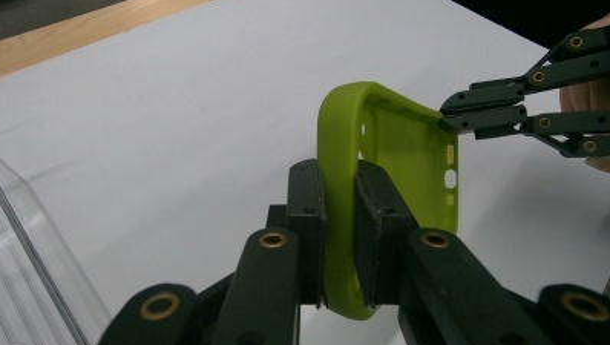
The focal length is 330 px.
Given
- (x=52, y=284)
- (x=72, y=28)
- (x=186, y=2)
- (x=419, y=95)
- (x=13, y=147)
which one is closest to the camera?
(x=52, y=284)

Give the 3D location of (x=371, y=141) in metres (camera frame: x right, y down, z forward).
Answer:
(0.032, -0.015, 0.161)

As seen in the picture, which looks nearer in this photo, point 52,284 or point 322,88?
point 52,284

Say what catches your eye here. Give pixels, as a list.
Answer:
- case (405,147)

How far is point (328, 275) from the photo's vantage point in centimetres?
9.9

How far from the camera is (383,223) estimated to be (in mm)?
77

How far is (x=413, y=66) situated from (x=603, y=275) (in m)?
0.264

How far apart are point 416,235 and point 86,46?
0.412 m

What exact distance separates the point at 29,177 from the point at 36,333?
12.6cm

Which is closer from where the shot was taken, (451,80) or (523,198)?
(523,198)

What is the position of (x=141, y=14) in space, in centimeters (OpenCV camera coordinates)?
(-21.5, -20.8, 42.8)

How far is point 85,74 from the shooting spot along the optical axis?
1.084 feet

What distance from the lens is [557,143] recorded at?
0.178 m

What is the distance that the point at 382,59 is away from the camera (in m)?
0.392

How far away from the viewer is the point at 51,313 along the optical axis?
0.210 m

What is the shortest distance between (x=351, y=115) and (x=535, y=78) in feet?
0.468

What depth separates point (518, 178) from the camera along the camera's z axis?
31.5 centimetres

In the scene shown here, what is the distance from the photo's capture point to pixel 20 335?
0.664ft
